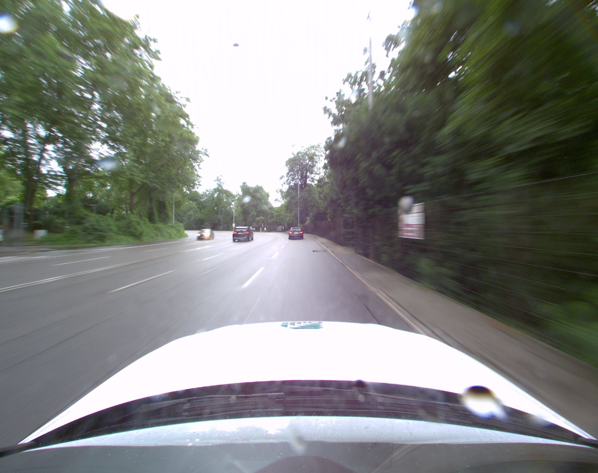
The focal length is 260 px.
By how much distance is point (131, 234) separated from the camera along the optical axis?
29477mm

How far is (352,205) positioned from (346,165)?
7.93 ft

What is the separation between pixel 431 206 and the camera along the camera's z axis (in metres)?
6.86

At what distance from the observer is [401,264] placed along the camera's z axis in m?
8.66

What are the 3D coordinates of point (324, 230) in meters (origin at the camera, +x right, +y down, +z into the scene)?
(3.01, -0.69, 29.81)

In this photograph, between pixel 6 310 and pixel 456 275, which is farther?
pixel 456 275

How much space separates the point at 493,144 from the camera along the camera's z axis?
602 centimetres

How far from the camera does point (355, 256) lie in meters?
11.6

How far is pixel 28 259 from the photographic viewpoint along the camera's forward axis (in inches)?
507

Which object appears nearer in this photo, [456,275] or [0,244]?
[456,275]

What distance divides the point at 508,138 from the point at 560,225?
217 cm

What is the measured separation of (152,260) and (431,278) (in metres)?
11.5

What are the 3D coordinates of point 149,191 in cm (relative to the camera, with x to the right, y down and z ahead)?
(-1986, -599, 3383)

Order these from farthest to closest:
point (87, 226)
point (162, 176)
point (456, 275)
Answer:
point (162, 176) → point (87, 226) → point (456, 275)

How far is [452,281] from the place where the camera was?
6.08 meters

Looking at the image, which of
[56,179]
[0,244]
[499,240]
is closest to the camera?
[499,240]

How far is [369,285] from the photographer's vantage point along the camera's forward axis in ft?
20.1

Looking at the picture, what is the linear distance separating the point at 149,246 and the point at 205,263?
14.8m

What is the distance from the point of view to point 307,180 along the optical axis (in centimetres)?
5531

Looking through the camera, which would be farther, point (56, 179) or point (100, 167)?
point (56, 179)

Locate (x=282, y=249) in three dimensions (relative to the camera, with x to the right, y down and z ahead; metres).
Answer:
(-1.08, 0.84, 16.81)

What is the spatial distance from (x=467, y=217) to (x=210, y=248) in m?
16.8

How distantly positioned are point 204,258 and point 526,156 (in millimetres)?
12166
